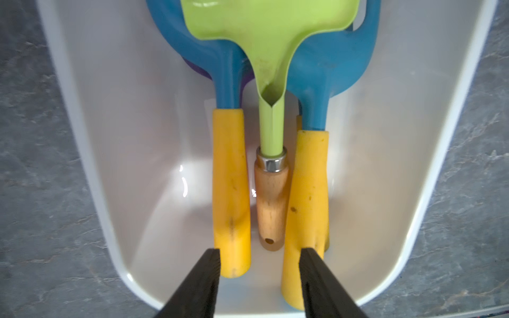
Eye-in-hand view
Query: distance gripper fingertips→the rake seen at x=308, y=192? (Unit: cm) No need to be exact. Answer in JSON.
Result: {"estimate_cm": 4}
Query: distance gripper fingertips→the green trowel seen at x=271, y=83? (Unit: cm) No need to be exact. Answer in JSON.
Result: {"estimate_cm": 8}
